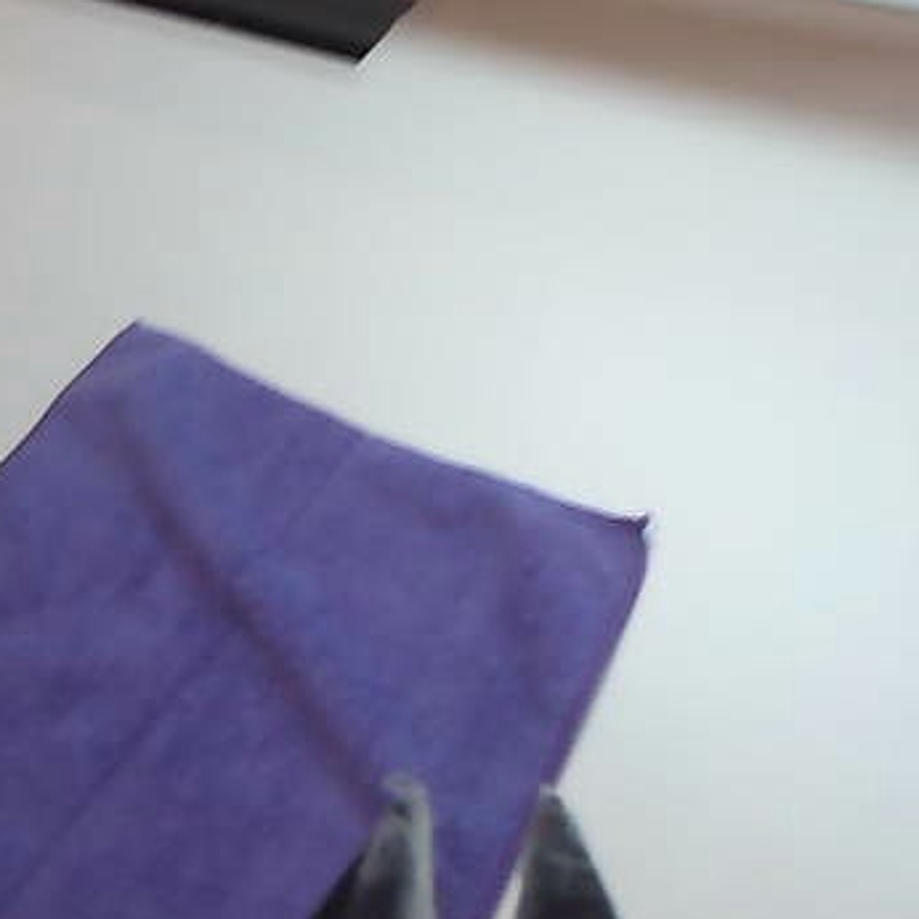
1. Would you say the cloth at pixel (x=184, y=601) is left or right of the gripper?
Hmm, left.
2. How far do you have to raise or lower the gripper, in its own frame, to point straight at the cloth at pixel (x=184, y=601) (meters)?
Shift 0.265 m down.
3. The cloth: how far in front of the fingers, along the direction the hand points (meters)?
0.293 m ahead.
